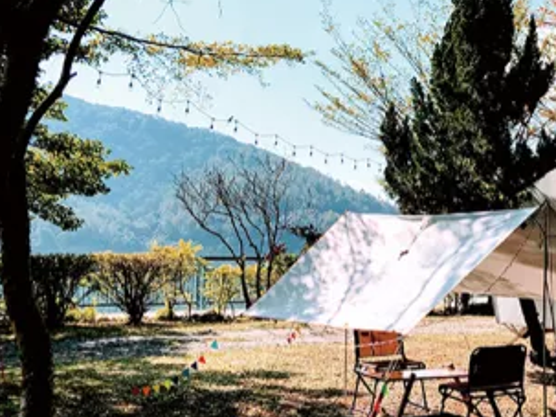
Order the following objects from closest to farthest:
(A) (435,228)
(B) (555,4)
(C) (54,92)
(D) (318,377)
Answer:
(C) (54,92) → (A) (435,228) → (D) (318,377) → (B) (555,4)

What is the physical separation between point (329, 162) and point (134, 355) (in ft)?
32.6

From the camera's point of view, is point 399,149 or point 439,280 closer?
point 439,280

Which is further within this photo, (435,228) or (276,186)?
(276,186)

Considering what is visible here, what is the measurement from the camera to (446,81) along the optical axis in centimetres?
1279

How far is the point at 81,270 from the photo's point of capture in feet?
50.6

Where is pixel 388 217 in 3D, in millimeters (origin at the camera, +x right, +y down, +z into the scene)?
(937, 78, 6538)

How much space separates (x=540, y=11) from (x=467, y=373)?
560 inches

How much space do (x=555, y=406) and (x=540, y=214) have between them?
6.80ft

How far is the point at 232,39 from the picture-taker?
9.86m

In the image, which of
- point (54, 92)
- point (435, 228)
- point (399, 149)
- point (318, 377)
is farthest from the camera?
point (399, 149)

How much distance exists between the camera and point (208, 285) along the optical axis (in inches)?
677

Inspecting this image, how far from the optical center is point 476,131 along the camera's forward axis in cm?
1211

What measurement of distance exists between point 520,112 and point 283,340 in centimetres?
538

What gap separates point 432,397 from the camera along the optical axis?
24.8 ft

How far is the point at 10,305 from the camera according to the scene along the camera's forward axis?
14.6 feet

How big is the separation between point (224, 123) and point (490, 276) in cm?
722

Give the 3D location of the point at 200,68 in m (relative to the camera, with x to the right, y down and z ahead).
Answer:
(-0.91, -1.68, 9.57)

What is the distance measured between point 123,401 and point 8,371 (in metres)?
2.44

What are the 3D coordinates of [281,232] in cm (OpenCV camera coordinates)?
(11, 59, 1935)

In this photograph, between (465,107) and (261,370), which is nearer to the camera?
(261,370)

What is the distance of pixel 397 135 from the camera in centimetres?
1503

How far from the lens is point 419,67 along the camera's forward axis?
20.0 meters
